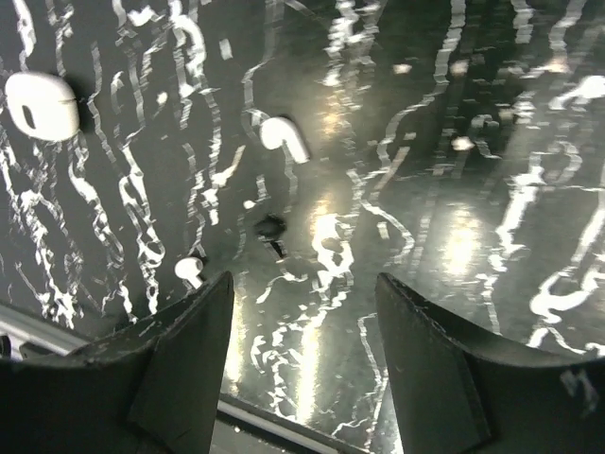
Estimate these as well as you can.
Subtracting the depth of point (590, 289) from that of point (38, 297) gives 0.22 metres.
The camera sees point (482, 337) at a depth of 0.08 metres.
Taking depth into account, point (482, 337) and point (334, 151) are 0.15 metres apart.
Measured from the camera, point (98, 298) is 0.36 metres away.
Along the camera's viewing axis, point (516, 289) is 0.21 metres out.
The distance between the lens and point (334, 151) is 0.21 metres.
In this image, the depth of point (462, 261) is roughly 0.21 metres.
